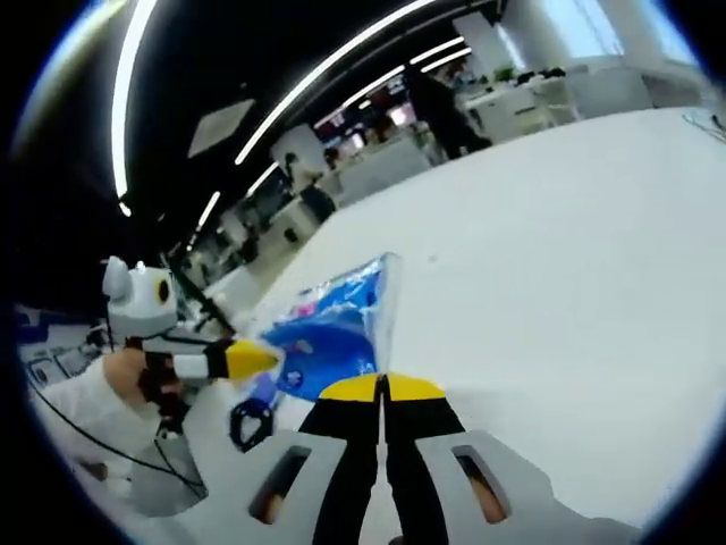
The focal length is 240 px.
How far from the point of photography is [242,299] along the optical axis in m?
1.987

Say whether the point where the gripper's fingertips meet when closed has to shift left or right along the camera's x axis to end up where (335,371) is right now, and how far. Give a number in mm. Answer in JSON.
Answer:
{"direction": "left", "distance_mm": 42}

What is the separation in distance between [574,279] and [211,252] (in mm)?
5995

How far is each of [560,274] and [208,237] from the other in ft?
19.538

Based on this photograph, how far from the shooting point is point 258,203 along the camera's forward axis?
4717 mm

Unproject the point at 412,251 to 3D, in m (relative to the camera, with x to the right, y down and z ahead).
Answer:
(0.075, -0.029, 0.496)

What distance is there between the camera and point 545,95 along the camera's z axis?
6.337 feet

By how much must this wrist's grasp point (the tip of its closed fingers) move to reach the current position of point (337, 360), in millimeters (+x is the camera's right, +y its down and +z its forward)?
(-40, 14, 37)

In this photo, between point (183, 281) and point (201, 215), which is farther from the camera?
point (201, 215)

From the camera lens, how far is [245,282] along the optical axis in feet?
6.675

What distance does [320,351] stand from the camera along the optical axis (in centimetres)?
17.4

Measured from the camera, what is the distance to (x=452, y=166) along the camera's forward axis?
2.574ft

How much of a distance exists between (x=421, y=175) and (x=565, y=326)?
0.824m

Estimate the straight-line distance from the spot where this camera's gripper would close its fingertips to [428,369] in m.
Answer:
0.162

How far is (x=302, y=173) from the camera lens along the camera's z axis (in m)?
3.487

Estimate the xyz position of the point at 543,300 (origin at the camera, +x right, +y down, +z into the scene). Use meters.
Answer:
(0.200, 0.042, 0.235)

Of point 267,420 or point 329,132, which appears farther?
point 329,132

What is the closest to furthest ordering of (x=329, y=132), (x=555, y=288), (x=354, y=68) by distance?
1. (x=555, y=288)
2. (x=329, y=132)
3. (x=354, y=68)

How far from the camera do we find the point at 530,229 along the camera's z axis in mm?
332

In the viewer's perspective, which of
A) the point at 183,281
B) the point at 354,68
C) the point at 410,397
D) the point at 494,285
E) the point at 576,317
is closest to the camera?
the point at 410,397

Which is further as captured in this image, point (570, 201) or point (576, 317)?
point (570, 201)

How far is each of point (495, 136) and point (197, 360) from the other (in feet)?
10.385

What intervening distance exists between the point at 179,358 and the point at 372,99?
3.540 metres

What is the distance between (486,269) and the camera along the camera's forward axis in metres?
0.334

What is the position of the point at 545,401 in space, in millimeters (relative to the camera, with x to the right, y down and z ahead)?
(155, 125, 154)

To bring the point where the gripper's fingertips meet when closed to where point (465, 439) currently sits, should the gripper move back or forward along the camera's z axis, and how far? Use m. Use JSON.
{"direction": "back", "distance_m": 0.074}

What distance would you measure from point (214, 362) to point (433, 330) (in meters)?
0.261
